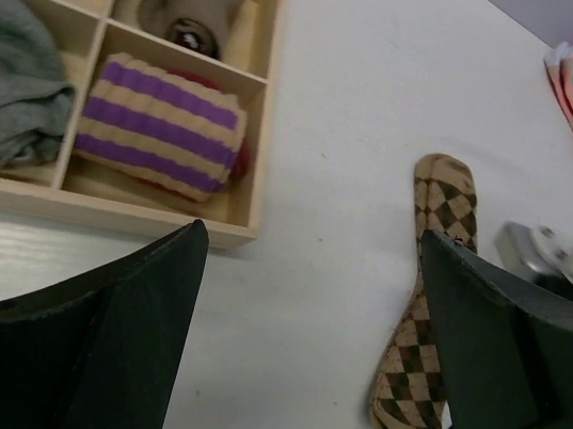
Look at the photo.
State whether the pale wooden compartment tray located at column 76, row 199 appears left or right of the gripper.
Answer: left
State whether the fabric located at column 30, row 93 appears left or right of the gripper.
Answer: left
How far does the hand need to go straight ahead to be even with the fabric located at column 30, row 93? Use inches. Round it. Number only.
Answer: 4
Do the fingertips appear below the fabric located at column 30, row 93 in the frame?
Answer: yes
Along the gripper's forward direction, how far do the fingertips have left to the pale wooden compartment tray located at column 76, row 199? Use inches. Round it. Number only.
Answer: 2
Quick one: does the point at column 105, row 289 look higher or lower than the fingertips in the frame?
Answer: lower
